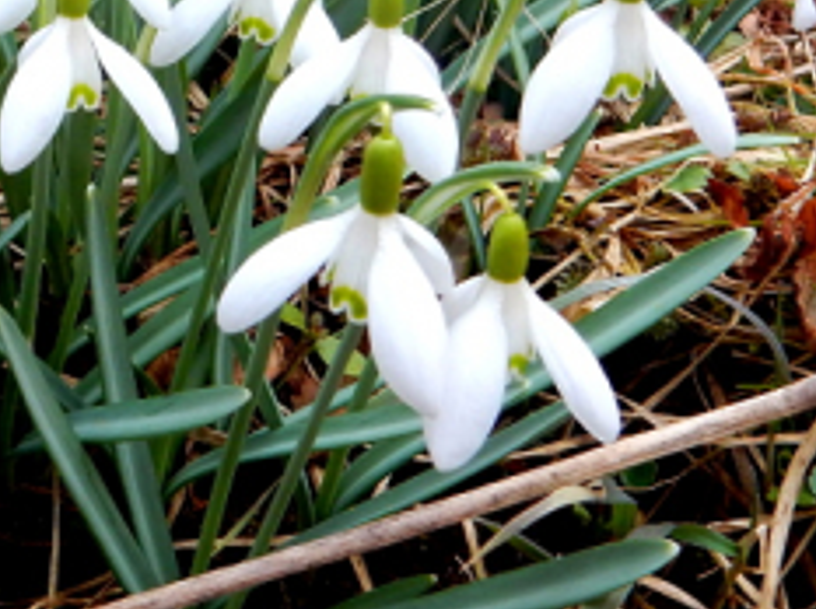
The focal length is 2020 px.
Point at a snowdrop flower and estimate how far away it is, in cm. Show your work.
Location: (362, 278)
Endpoints: (295, 229), (446, 365)
Span in pixels = √((446 - 295)² + (365 - 229)²) = 203 px
Real span ≈ 2.6 cm
Depth = focal length × real span / span in pixels = 2020 × 2.6 / 203 = 25.9 cm
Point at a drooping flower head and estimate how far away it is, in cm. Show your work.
Location: (621, 64)
Endpoints: (527, 85), (695, 50)
Span in pixels = √((695 - 527)² + (85 - 50)²) = 172 px
Real span ≈ 2.4 cm
Depth = focal length × real span / span in pixels = 2020 × 2.4 / 172 = 28.2 cm
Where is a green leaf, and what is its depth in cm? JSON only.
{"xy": [460, 607], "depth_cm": 30.4}
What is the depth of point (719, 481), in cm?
38.0
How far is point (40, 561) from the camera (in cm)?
36.3
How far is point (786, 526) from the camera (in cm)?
35.7
